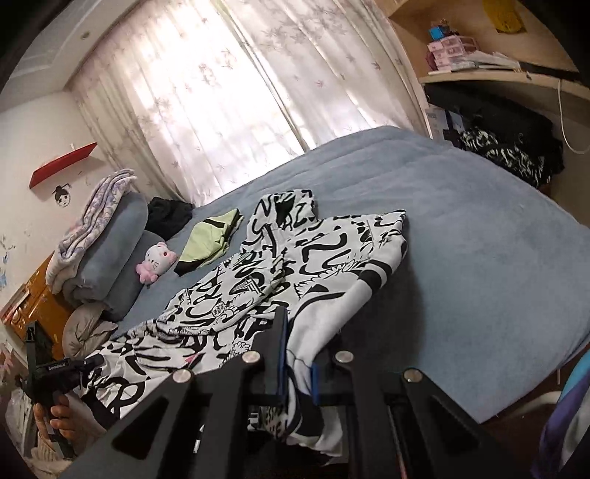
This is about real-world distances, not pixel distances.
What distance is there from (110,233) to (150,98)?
1.082 meters

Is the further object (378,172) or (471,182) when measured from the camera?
(378,172)

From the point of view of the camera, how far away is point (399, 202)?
507 millimetres

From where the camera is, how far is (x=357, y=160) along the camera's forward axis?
2.764 ft

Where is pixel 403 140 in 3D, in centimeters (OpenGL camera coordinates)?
(46.5, 49.3, -81.5)

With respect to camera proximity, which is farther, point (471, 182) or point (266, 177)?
point (266, 177)

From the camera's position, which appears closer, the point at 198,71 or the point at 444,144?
the point at 444,144

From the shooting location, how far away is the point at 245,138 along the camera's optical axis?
1.346 meters

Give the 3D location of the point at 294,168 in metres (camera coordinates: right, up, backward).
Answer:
(-0.008, 0.464, -1.170)

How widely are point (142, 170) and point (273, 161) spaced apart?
3.521 ft

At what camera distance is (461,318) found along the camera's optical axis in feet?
0.756

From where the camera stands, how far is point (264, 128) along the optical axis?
130.5cm

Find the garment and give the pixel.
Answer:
(295, 258)

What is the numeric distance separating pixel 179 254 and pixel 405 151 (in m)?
1.096

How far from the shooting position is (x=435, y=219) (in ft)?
1.304

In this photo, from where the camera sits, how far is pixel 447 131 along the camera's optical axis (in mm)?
921

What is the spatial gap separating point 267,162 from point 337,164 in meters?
0.699

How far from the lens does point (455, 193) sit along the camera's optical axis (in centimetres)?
42.4
